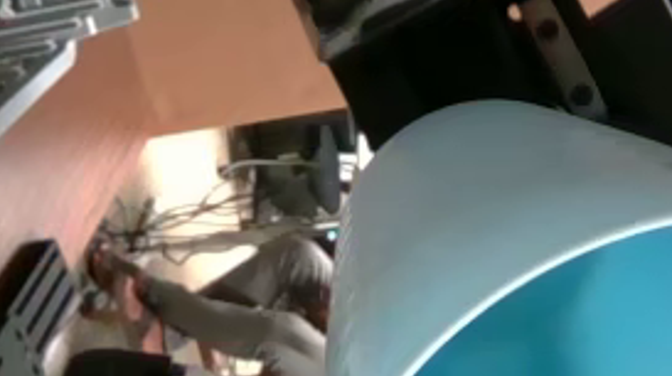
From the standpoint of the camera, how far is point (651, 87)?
0.697ft

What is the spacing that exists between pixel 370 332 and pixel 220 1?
873mm

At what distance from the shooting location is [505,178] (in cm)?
9.9

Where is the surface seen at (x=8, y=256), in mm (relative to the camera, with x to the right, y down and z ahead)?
(-266, 56, 648)

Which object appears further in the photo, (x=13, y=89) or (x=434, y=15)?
(x=13, y=89)

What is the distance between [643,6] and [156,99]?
844 millimetres

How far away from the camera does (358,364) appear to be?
3.31 inches

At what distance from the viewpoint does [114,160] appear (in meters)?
0.866

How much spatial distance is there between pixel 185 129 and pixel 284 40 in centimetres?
17.9

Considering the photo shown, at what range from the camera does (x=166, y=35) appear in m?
0.946

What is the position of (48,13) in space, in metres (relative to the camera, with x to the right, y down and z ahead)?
(-0.245, -0.149, 0.669)

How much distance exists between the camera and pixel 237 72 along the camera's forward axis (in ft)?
3.151

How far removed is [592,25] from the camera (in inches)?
8.61

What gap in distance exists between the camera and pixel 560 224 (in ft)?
0.257

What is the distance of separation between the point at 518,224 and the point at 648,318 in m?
0.064

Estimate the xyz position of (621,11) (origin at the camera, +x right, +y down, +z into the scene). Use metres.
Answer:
(0.076, -0.047, 0.211)

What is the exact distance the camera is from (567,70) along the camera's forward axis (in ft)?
0.730

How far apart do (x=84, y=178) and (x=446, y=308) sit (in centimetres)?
76.4

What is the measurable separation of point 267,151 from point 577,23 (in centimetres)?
326.8
